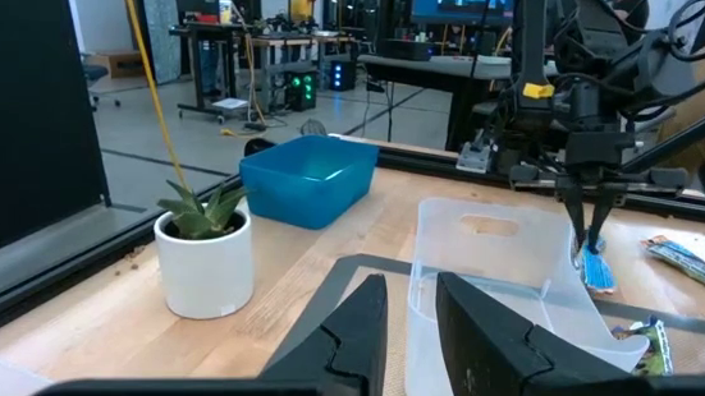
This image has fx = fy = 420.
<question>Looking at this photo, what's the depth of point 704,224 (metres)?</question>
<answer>About 0.600 m</answer>
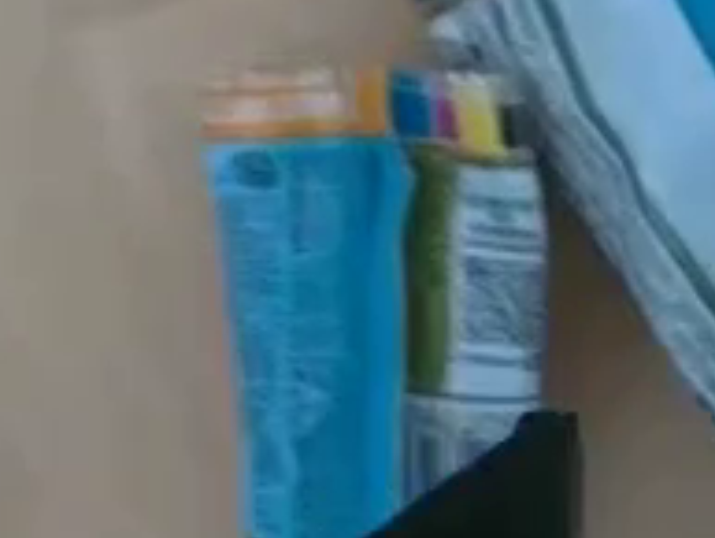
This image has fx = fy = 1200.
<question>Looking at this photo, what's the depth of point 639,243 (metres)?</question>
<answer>About 0.119 m</answer>
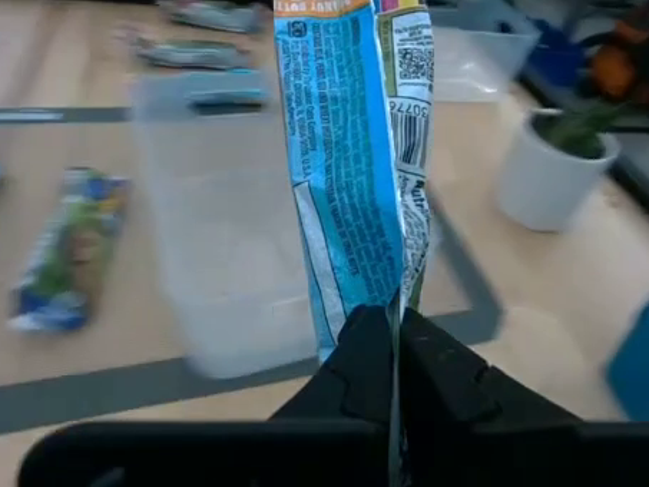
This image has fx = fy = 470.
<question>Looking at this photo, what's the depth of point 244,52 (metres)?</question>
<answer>About 0.523 m</answer>
